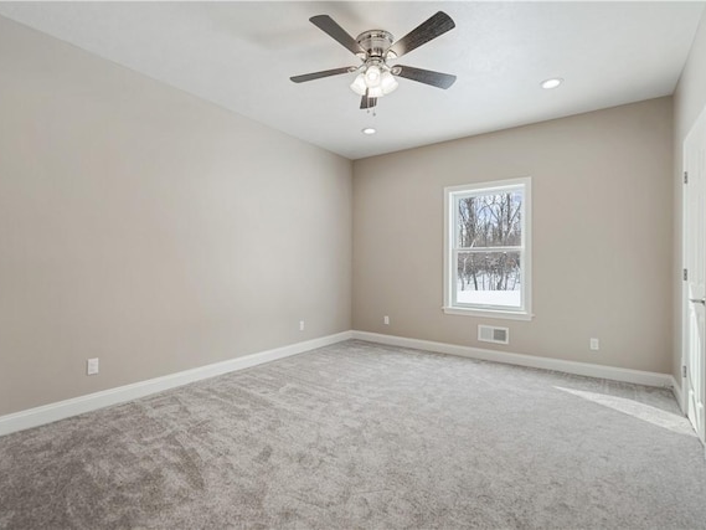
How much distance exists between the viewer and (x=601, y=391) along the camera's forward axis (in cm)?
360

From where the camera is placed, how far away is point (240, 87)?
3519 millimetres

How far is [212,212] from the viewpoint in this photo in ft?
12.8

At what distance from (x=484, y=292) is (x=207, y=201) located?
11.6 ft

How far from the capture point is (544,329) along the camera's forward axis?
4.41 m

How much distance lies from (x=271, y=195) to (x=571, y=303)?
3679 mm

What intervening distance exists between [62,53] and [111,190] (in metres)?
1.04

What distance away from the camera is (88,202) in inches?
115

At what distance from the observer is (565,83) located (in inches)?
137

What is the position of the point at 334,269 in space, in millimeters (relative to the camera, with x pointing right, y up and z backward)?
(-288, -76, -5634)

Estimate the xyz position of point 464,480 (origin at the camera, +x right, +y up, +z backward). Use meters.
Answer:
(0.61, -1.18, -2.08)

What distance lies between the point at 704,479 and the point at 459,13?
3116 millimetres

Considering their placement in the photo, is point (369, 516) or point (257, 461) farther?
point (257, 461)

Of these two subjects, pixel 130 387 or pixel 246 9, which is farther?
pixel 130 387

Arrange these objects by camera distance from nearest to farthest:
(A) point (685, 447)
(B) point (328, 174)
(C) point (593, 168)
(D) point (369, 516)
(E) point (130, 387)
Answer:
(D) point (369, 516) < (A) point (685, 447) < (E) point (130, 387) < (C) point (593, 168) < (B) point (328, 174)

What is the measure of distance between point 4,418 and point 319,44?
347 centimetres

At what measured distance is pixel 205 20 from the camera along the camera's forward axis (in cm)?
254

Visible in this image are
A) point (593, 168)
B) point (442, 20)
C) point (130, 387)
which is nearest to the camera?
point (442, 20)

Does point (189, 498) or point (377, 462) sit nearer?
point (189, 498)

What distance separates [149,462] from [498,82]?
3988 mm

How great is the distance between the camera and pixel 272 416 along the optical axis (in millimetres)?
2891

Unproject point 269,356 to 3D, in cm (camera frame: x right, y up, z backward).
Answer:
(-102, -112, -452)

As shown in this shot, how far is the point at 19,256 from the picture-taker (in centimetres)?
255
